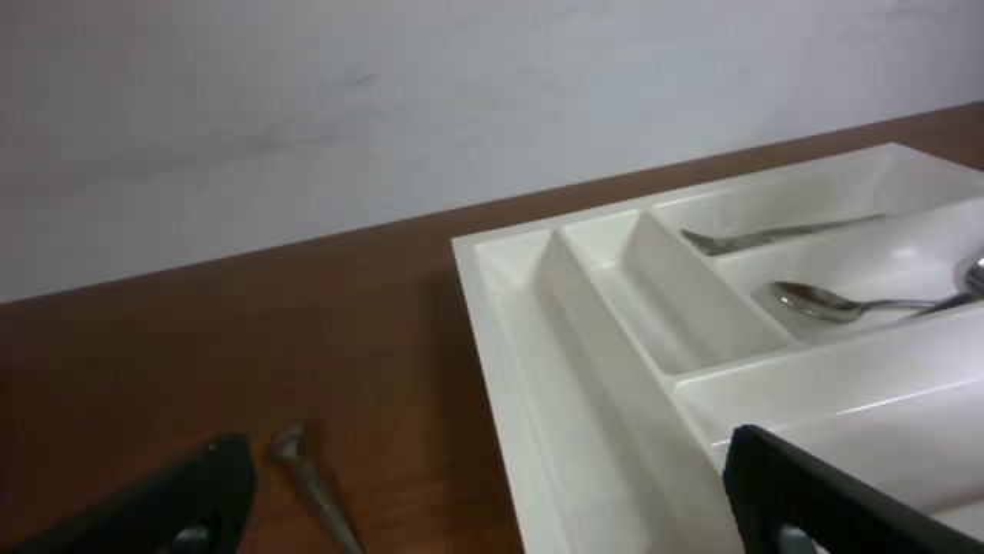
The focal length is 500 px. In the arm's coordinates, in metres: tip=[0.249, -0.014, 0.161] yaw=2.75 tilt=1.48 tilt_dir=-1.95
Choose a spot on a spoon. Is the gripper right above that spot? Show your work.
Spoon: at (811, 300)
Going straight down, the gripper lands: below the picture
Offset right in the picture ≈ 0.210 m
Offset up in the picture ≈ 0.237 m
Picture right, in the arm's axes = (cos(yaw), sin(yaw)) = (cos(2.75), sin(2.75)) = (-0.924, 0.382)
Picture up, in the arm's axes = (-sin(yaw), cos(yaw)) = (-0.382, -0.924)
Move = offset right · picture right + offset up · picture up = 0.210 · (-0.924, 0.382) + 0.237 · (-0.382, -0.924) = (-0.285, -0.139) m
New position = tip + move = (0.249, -0.014) + (-0.285, -0.139) = (-0.036, -0.153) m
Length of the move = √((-0.285)² + (-0.139)²) = 0.317 m
Lined up (within 0.02 m)? 0.317 ≥ 0.02, so no
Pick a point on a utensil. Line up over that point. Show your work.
Utensil: at (285, 451)
Going straight down, the gripper lands: below the picture
Offset right in the picture ≈ -0.158 m
Offset up in the picture ≈ 0.149 m
Picture right, in the arm's axes = (cos(yaw), sin(yaw)) = (cos(2.75), sin(2.75)) = (-0.924, 0.382)
Picture up, in the arm's axes = (-sin(yaw), cos(yaw)) = (-0.382, -0.924)
Move = offset right · picture right + offset up · picture up = -0.158 · (-0.924, 0.382) + 0.149 · (-0.382, -0.924) = (0.089, -0.198) m
New position = tip + move = (0.249, -0.014) + (0.089, -0.198) = (0.338, -0.212) m
Length of the move = √(0.089² + (-0.198)²) = 0.217 m
Already lined up (within 0.02 m)? 0.217 ≥ 0.02, so no
